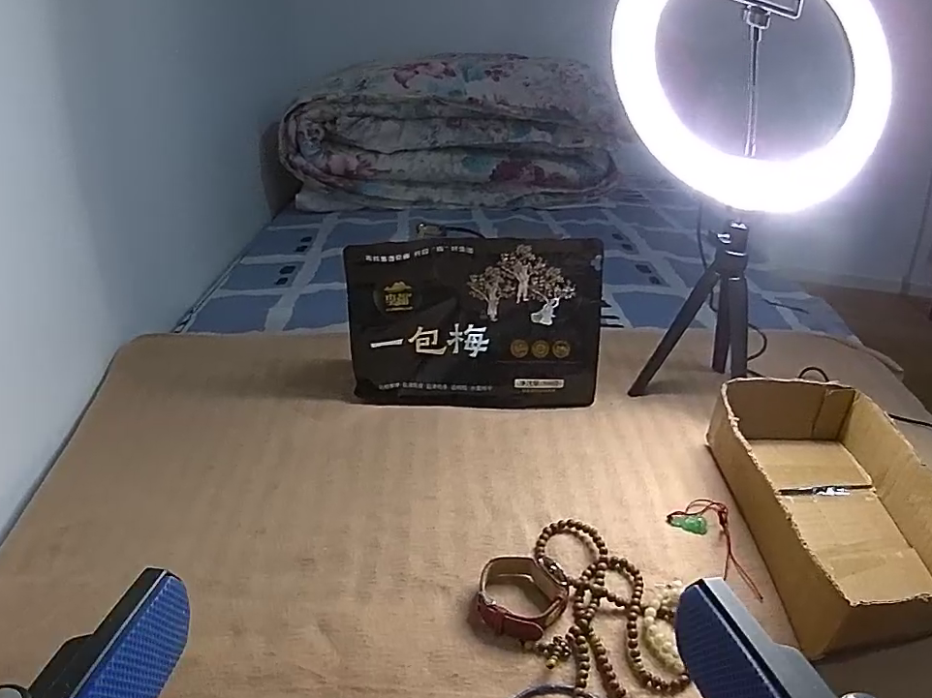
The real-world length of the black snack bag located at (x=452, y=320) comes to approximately 23.7 cm.
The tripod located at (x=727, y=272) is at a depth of 49.9 cm.
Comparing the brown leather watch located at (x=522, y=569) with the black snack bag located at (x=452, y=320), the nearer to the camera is the brown leather watch.
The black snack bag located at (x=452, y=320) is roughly 15.9 cm across.
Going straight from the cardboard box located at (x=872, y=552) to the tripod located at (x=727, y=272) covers 28.5 cm.
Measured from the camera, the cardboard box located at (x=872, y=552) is 37.6 cm away.
